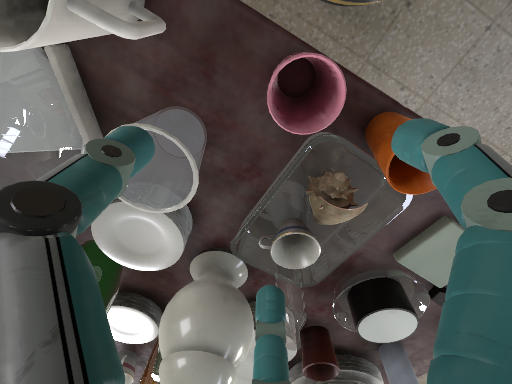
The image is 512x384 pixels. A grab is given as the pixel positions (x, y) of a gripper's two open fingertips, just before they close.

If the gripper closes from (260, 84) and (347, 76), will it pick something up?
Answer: Yes

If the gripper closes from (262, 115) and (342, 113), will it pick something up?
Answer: Yes

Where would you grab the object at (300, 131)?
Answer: [[269, 123], [348, 96]]

